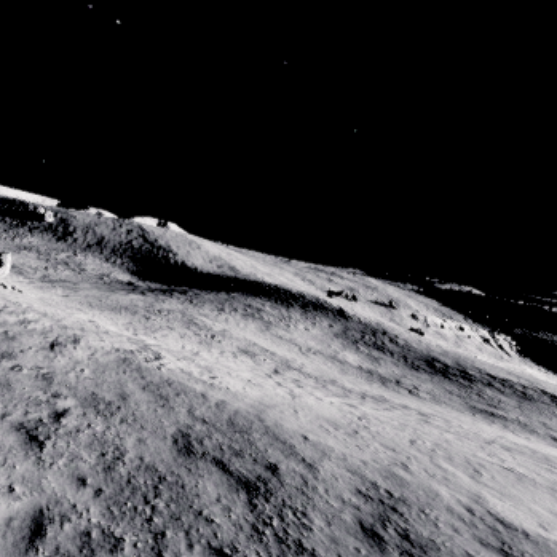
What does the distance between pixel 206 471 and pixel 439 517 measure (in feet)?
16.2

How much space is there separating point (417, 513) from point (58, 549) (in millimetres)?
7134

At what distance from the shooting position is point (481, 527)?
451 inches

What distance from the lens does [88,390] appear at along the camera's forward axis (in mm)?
12632

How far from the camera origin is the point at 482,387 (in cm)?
5961

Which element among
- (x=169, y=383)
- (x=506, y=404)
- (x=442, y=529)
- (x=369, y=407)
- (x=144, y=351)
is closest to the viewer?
(x=442, y=529)

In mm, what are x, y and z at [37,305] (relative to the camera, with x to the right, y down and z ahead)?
(-10171, 1118, 21264)

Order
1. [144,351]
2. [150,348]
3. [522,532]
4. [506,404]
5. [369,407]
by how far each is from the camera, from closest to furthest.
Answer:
[522,532] < [144,351] < [150,348] < [369,407] < [506,404]

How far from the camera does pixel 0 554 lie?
700 centimetres

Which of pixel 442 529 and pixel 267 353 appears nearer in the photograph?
pixel 442 529

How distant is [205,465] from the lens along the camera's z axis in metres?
10.7

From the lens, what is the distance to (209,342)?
39509 mm

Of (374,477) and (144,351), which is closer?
(374,477)

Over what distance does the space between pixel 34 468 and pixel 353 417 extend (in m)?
11.9

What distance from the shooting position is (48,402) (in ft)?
36.9

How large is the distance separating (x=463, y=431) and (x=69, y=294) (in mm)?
34431

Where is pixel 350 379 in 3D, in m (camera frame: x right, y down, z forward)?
(6.19, 8.71, 46.72)

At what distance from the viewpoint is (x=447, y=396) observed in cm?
5217

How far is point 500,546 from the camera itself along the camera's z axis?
10886 mm

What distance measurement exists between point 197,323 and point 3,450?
38.6 metres

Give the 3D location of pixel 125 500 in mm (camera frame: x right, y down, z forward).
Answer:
(-2587, 3668, 8892)

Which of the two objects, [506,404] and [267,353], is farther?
[506,404]

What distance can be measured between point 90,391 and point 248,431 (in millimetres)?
3963
